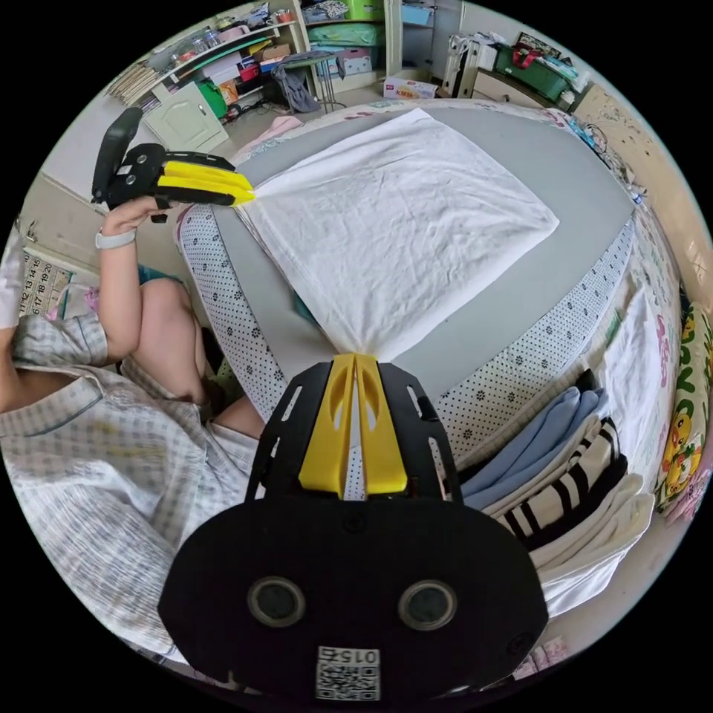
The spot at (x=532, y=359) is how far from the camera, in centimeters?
about 26.1 centimeters

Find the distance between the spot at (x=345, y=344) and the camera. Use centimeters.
about 26.1 centimeters

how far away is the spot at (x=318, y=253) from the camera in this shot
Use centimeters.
about 26.3 centimeters

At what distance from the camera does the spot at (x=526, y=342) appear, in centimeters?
about 26.3 centimeters

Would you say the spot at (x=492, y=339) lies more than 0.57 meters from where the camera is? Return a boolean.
false

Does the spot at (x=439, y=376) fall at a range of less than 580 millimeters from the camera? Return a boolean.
true

